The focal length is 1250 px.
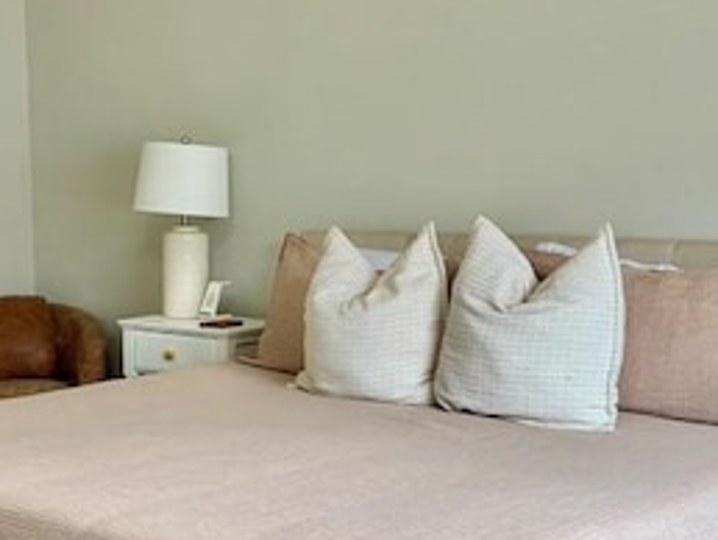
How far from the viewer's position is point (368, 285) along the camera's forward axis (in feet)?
11.4

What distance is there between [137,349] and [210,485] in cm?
216

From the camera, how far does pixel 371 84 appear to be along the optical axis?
4.29m

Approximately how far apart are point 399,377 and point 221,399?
50cm

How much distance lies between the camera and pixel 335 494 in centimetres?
238

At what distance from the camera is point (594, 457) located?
106 inches

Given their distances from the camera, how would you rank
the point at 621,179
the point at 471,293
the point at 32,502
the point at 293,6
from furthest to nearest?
the point at 293,6, the point at 621,179, the point at 471,293, the point at 32,502

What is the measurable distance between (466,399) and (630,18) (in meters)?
1.31

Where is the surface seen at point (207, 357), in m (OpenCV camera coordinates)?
(-0.53, 0.30, 4.28)

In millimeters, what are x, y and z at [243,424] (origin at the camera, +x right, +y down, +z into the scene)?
(-283, 378, 3028)

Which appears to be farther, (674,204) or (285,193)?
(285,193)

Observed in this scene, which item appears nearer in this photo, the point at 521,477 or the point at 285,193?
the point at 521,477

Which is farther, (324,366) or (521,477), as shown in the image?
(324,366)

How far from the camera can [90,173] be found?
17.0 feet

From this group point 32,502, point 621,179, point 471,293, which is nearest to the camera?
point 32,502

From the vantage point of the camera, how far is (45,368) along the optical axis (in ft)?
16.4

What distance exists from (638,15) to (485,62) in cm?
51

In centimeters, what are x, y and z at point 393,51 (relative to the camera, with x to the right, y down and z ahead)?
(11, -73, 423)

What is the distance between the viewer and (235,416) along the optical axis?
314cm

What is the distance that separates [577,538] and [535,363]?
3.08ft

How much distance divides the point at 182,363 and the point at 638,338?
1767 millimetres

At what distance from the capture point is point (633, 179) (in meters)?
3.74

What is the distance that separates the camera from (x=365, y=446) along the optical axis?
9.14ft
